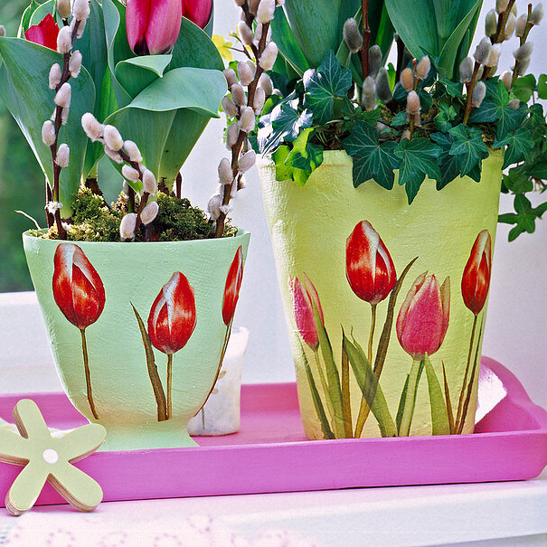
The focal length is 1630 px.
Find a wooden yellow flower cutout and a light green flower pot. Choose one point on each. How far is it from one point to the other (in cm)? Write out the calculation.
Wooden yellow flower cutout: at (45, 459), depth ~ 96.1 cm
Light green flower pot: at (354, 318), depth ~ 104.7 cm
Gap across the image ~ 20.9 cm
Depth gap = 104.7 - 96.1 = 8.6 cm
Straight-line distance = sqrt(gap across the image**2 + depth gap**2) = sqrt(20.9**2 + 8.6**2) = 22.6 cm
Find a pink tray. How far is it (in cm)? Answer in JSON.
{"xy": [254, 454], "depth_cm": 100.7}
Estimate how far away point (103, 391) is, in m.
1.008
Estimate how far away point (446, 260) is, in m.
1.039
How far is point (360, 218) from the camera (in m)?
1.036
